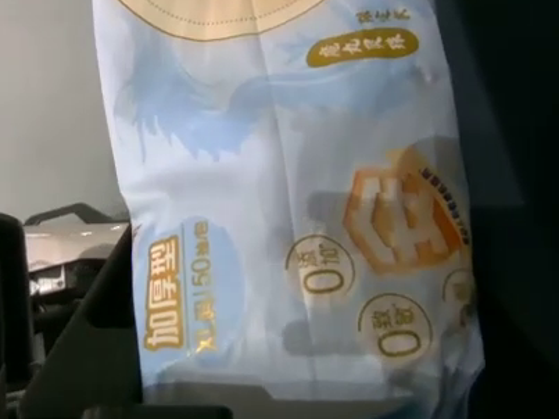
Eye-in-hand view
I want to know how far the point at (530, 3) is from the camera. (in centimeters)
20.3 centimeters
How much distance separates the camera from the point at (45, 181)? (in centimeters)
115.0 centimeters
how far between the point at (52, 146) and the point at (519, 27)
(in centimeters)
118.0 centimeters
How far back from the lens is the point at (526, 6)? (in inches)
8.0 inches
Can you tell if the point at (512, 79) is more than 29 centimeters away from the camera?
nope
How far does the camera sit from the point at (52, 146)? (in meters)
1.150 meters
